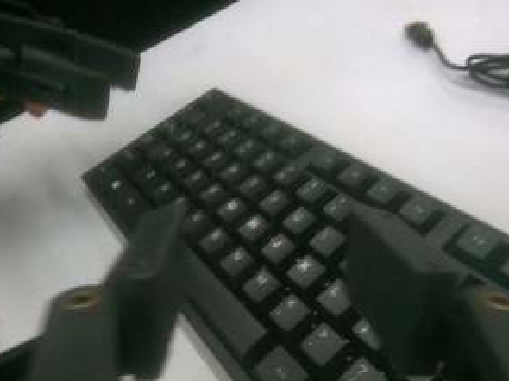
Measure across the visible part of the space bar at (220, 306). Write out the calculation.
Actual size ≈ 1.6 cm
Edges: (205, 320), (232, 295)
Size in pixels = √((232 − 205)² + (320 − 295)²) = 37 px
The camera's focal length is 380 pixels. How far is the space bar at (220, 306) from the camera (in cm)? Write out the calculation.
Depth = focal length × actual size / size in pixels = 380 × 1.6 / 37 = 16.4 cm
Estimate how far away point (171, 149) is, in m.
0.259
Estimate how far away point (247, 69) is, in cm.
35.2
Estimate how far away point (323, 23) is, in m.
0.383
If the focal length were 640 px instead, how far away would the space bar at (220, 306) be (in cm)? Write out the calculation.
Depth = focal length × actual size / size in pixels = 640 × 1.6 / 37 = 27.7 cm
